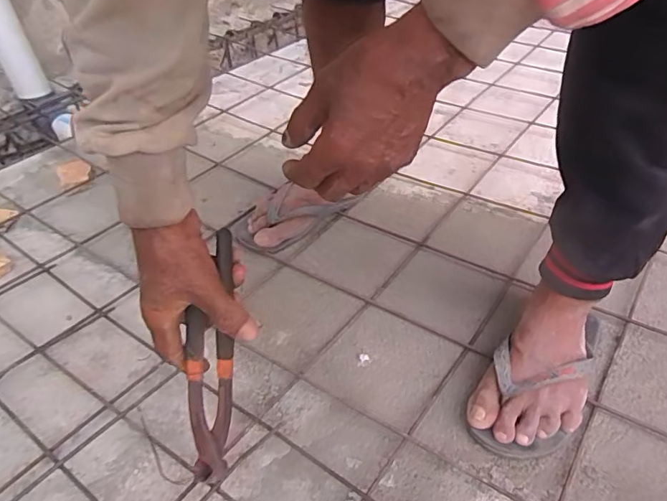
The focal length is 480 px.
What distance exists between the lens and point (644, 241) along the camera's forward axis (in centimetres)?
42.5

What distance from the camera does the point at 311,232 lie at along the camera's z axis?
0.776 m

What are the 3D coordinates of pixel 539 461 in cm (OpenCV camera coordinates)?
(20.8, 21.3, 46.5)

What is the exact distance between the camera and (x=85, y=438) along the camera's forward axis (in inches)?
20.44

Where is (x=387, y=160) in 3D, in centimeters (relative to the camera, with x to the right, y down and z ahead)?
(4.0, -6.6, 35.4)

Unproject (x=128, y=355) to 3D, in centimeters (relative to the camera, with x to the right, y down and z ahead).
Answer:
(-25.8, 13.3, 61.9)

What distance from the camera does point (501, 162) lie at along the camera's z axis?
906 mm

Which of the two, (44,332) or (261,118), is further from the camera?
(261,118)

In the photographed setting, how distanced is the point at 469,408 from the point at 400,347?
0.126 metres

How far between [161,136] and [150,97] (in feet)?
0.086

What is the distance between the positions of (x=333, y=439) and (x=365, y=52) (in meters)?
0.382

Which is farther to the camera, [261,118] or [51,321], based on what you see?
[261,118]

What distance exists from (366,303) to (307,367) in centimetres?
13.0

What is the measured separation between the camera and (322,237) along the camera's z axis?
78.8cm

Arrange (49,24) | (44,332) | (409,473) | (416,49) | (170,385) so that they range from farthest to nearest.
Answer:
(49,24)
(44,332)
(170,385)
(409,473)
(416,49)

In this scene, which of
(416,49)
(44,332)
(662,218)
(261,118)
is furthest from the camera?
(261,118)

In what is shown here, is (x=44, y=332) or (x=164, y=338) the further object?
(x=44, y=332)

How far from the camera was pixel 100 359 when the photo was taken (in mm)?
620

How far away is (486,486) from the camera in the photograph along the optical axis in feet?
1.473

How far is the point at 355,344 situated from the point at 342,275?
0.146 metres

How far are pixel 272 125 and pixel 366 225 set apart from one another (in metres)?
0.474

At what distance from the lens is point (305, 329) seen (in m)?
0.636

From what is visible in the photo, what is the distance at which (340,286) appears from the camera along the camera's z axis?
699 mm
